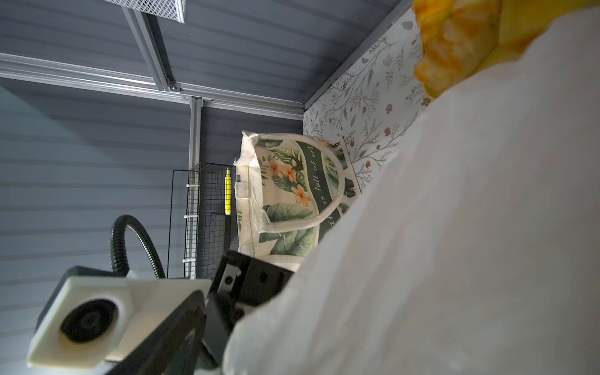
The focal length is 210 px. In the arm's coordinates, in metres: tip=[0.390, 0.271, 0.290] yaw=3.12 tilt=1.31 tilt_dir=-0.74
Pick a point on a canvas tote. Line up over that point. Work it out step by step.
Canvas tote: at (292, 188)
Where the gripper would land: (581, 267)
Offset right in the image: about -0.227 m
Offset up in the image: about 0.099 m
Image right, in the arm's axes = (cos(yaw), sin(yaw)) = (cos(3.12), sin(3.12)) = (-1.000, 0.022)
Image up, in the arm's axes = (-sin(yaw), cos(yaw)) = (-0.022, -1.000)
Move = offset right * image right + offset up * image up = -0.227 * (-1.000, 0.022) + 0.099 * (-0.022, -1.000) = (0.225, -0.104) m
Goal = tip + move = (0.390, 0.271) + (0.225, -0.104) = (0.615, 0.167) m
Distance to move = sqrt(0.225^2 + (-0.104)^2) = 0.248 m
Already lined up (within 0.02 m)? 0.248 >= 0.02, so no
